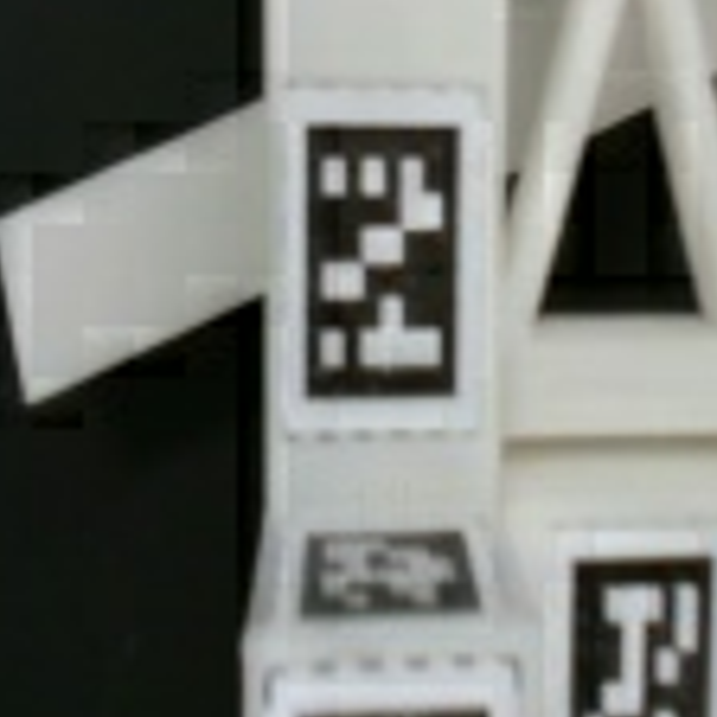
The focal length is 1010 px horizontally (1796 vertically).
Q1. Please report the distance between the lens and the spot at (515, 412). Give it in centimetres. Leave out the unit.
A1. 13.4

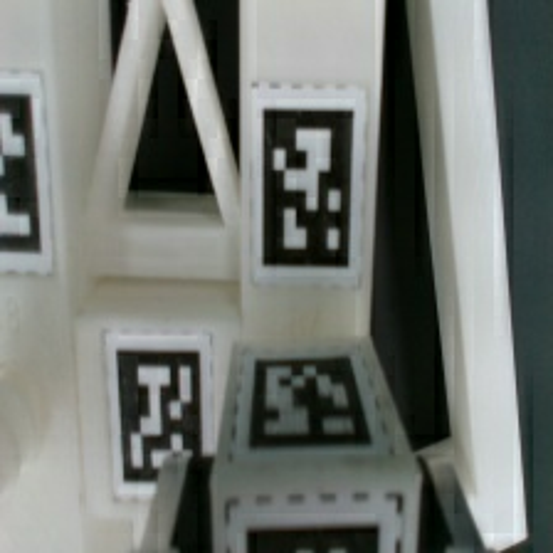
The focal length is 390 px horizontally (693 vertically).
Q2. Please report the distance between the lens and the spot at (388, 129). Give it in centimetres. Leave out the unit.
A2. 18.1

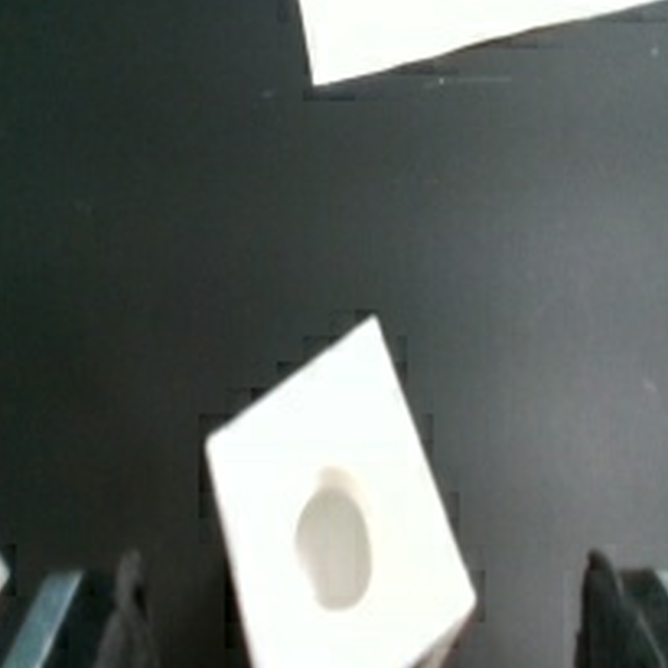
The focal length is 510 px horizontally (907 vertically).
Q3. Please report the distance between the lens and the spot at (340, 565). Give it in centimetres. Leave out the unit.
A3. 7.7

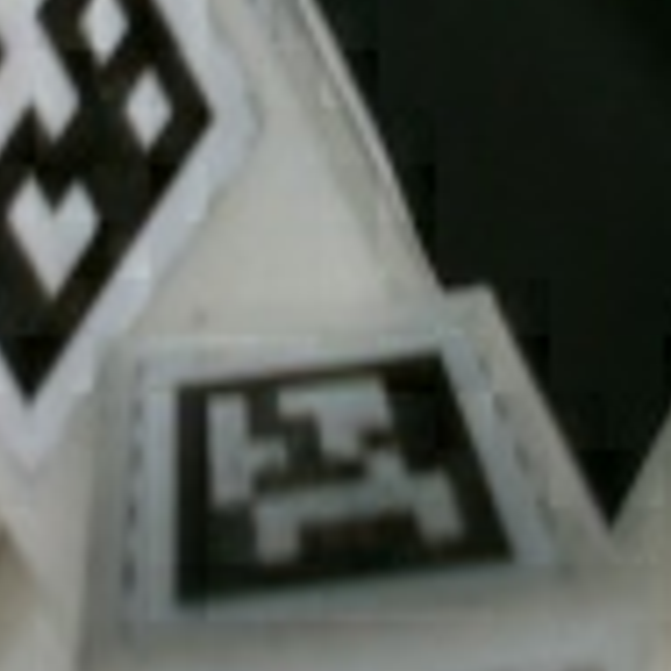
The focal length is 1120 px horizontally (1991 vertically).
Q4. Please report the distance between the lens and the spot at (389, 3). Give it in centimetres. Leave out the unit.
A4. 18.5

